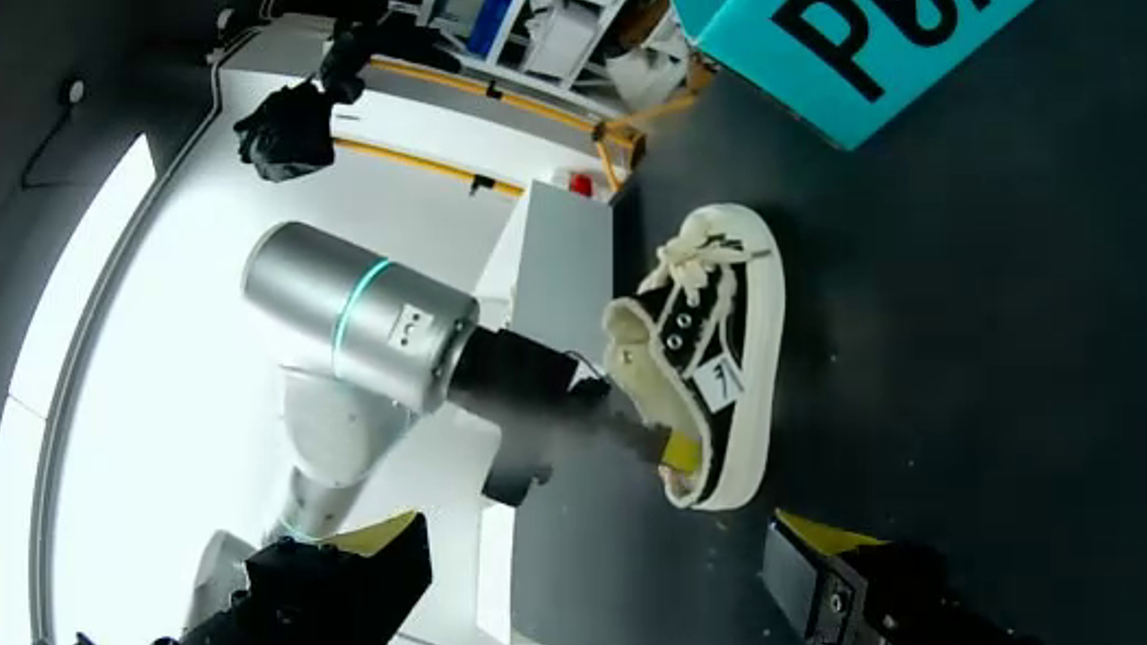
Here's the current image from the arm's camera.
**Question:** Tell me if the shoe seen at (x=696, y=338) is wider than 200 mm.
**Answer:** no

